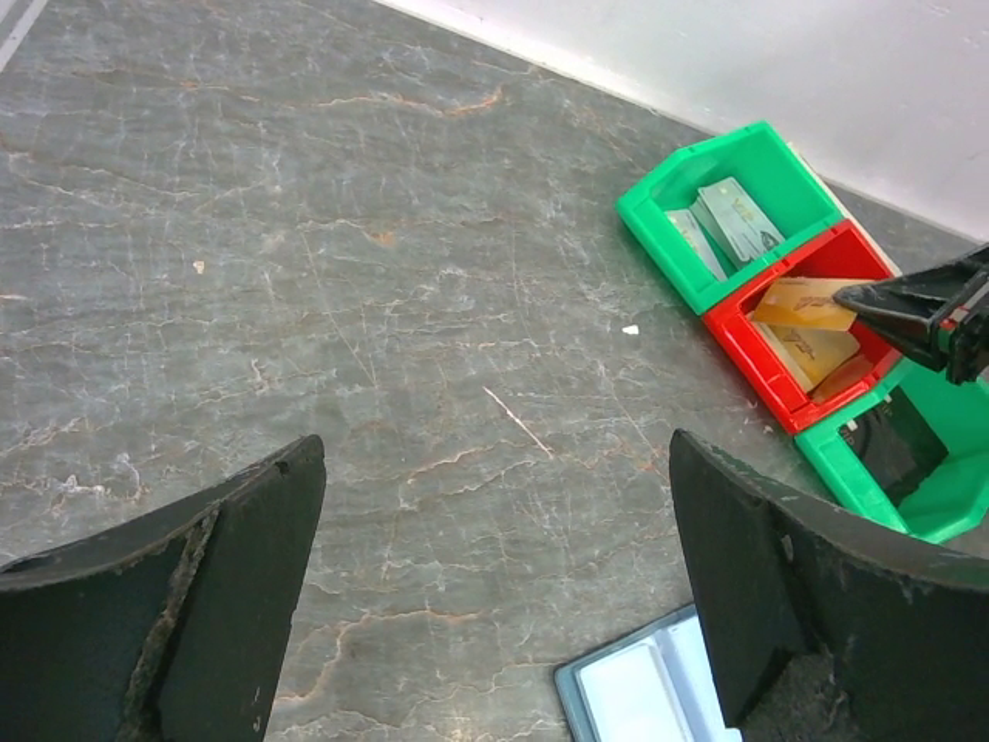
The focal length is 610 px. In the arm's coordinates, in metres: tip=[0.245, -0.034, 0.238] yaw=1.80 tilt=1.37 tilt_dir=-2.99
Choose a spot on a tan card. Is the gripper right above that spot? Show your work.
Tan card: pixel (801, 303)
Spot straight below the gripper: (350, 587)
Gap right in the image ≈ 0.339 m
Gap up in the image ≈ 0.236 m
Image right, in the arm's axes = (cos(yaw), sin(yaw)) = (cos(1.80), sin(1.80)) = (-0.227, 0.974)
Image up, in the arm's axes = (-sin(yaw), cos(yaw)) = (-0.974, -0.227)
Move = gap right × image right + gap up × image up = 0.339 × (-0.227, 0.974) + 0.236 × (-0.974, -0.227) = (-0.307, 0.277) m
New position = tip + move = (0.245, -0.034) + (-0.307, 0.277) = (-0.062, 0.243) m
Length of the move = √((-0.307)² + 0.277²) = 0.413 m
Lined up (within 0.02 m)? 0.413 ≥ 0.02, so no
